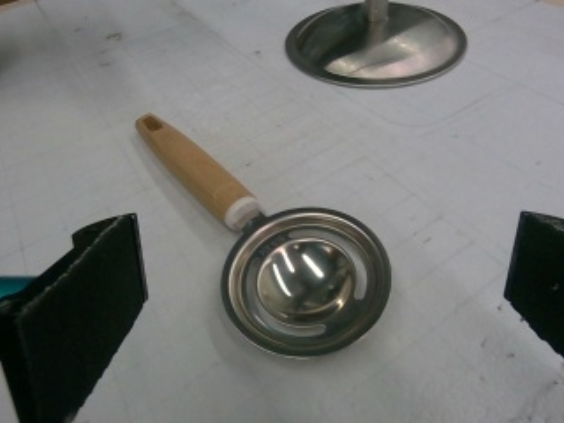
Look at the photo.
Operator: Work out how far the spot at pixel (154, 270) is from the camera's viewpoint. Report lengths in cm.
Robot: The camera is 18.5 centimetres from the spot at pixel (154, 270).
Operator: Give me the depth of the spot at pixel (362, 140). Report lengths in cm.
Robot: That's 23.6 centimetres.
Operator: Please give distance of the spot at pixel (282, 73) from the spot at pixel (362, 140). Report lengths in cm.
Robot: Best guess: 10.0 centimetres.
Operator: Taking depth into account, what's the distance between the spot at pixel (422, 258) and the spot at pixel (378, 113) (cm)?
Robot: Straight line: 11.4 centimetres.
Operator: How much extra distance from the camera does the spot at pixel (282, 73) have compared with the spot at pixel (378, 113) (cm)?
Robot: 4.4 centimetres farther.
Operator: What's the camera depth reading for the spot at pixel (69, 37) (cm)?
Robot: Somewhere near 38.0 centimetres.
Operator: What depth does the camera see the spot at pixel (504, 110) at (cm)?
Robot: Around 24.3 centimetres.
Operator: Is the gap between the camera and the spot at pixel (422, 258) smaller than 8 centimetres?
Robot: No
